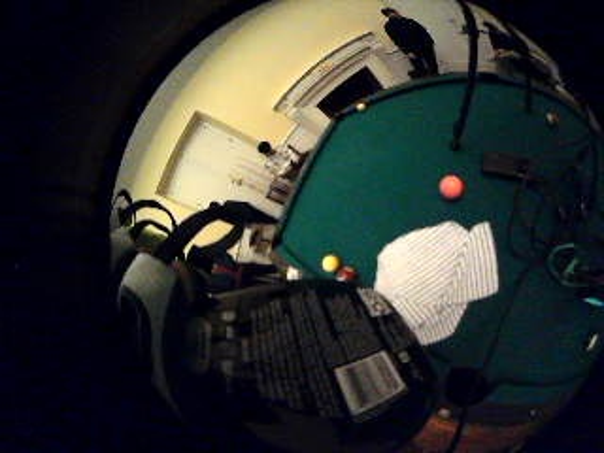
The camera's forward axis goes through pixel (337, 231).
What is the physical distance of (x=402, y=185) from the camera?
405 millimetres

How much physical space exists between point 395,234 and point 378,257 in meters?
0.078

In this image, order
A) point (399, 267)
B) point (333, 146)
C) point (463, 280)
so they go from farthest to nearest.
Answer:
point (333, 146) > point (399, 267) > point (463, 280)

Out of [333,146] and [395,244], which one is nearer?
[395,244]

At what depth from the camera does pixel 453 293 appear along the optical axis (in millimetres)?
218

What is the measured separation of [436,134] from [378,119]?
388 mm

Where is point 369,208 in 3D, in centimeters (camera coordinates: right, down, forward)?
(10.5, -7.7, 47.5)

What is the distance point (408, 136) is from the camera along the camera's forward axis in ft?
1.451

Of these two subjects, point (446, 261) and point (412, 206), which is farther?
point (412, 206)

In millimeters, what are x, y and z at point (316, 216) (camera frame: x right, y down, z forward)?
(-108, -76, 706)

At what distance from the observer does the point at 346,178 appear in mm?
626

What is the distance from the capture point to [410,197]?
0.377 meters

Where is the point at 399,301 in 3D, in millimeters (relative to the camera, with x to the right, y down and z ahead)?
(141, 161, 292)

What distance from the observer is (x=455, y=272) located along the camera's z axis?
9.12 inches

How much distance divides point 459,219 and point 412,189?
0.162m

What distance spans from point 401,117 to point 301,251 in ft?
2.669

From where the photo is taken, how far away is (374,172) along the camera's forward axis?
0.507 meters

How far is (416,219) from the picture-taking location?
346 millimetres

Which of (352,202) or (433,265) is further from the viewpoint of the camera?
(352,202)

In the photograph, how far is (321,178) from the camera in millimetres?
802

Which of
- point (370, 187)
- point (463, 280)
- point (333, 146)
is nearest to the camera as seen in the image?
point (463, 280)

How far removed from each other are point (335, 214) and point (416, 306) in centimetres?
45.1

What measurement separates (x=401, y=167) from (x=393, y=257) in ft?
1.002
